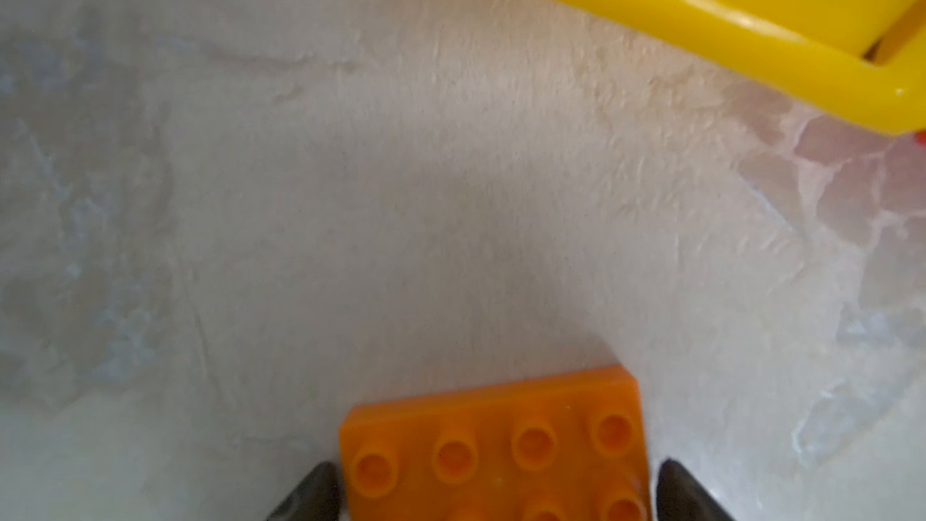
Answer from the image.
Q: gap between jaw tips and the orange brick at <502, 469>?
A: 0.3 in
